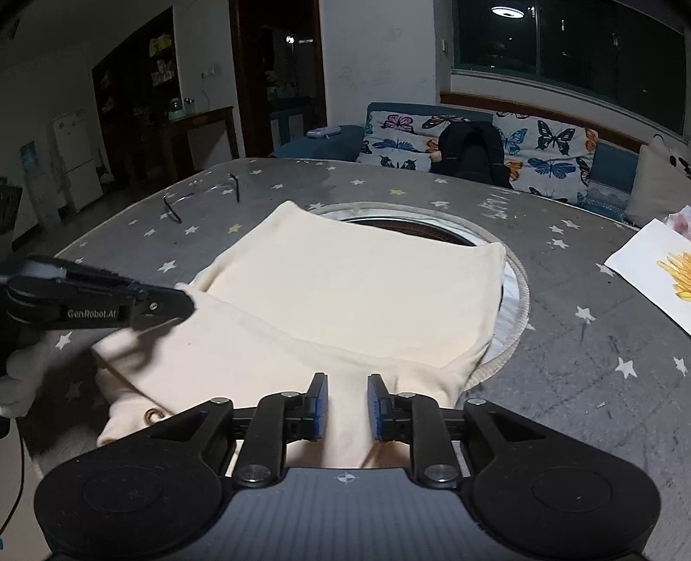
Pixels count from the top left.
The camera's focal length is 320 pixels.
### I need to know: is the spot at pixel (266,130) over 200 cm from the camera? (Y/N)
Y

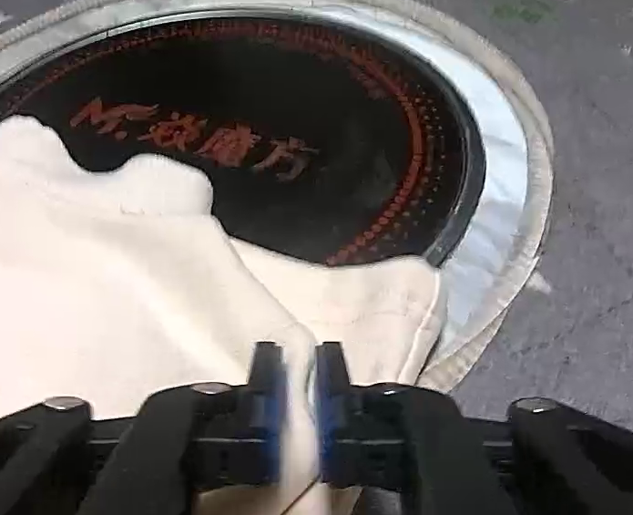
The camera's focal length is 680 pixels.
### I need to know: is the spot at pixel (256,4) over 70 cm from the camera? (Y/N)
N

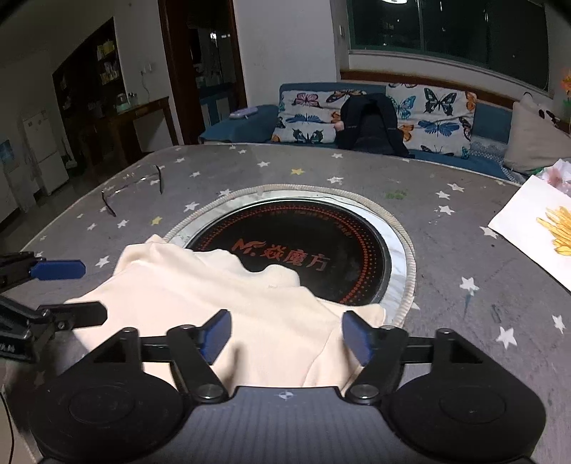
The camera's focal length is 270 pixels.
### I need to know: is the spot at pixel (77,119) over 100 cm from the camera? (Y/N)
Y

